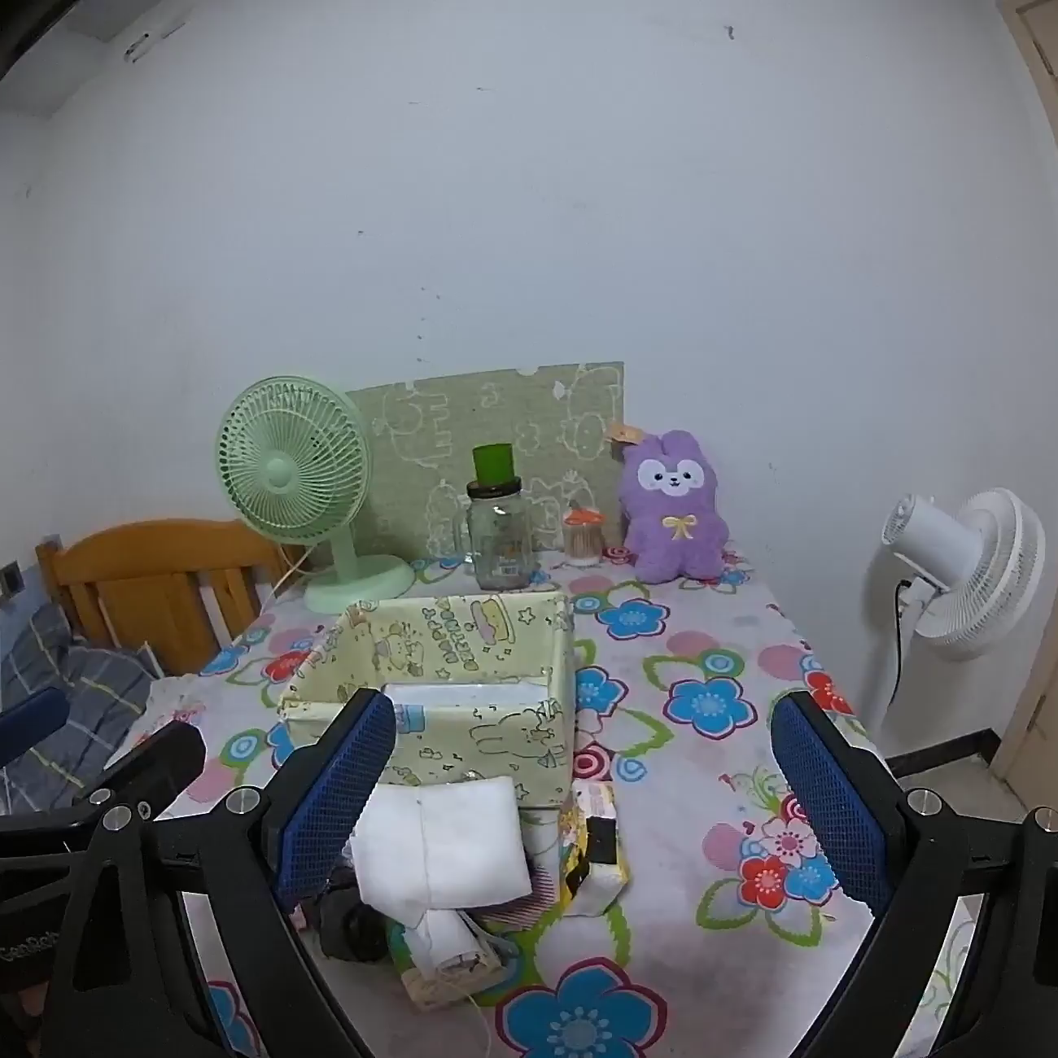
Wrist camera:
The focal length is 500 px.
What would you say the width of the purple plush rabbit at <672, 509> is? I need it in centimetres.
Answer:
12.5 centimetres
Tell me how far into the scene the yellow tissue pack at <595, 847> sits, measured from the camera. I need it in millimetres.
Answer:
236 millimetres
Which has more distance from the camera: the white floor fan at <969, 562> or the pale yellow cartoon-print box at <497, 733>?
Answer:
The white floor fan
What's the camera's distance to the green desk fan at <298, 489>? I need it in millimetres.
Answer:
519 millimetres
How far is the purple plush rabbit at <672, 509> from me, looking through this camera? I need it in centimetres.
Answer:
64.2 centimetres
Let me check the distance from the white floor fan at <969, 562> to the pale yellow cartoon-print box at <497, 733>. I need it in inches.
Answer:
28.0 inches
